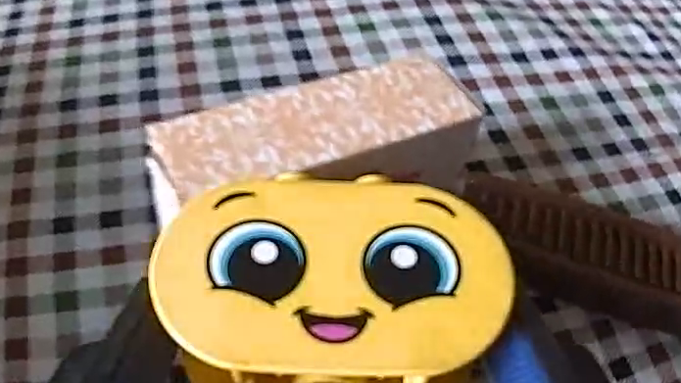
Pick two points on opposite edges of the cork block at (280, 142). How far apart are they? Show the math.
Real size ≈ 7.7 cm
Opposite edges: (149, 158), (481, 118)
Size in the image = √((481 − 149)² + (158 − 118)²) = 334 px
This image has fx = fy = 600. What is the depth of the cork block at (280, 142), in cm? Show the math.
Distance = focal length × real size / size in the image = 600 × 7.7 / 334 = 13.8 cm
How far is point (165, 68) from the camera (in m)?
0.203
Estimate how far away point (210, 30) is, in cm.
22.0
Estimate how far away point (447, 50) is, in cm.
22.0
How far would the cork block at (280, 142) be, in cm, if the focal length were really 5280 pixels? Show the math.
Distance = focal length × real size / size in the image = 5280 × 7.7 / 334 = 121.7 cm
